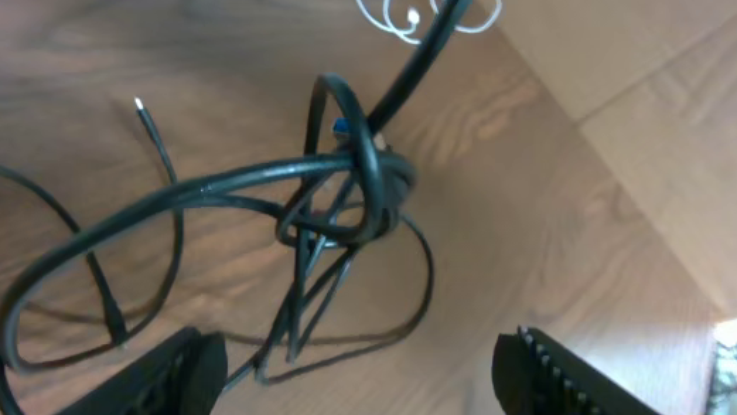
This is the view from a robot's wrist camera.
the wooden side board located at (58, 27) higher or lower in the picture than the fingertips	higher
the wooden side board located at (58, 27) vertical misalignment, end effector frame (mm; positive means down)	-30
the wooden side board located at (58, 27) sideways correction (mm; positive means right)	-242
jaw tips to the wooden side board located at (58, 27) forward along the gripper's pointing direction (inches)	12.2
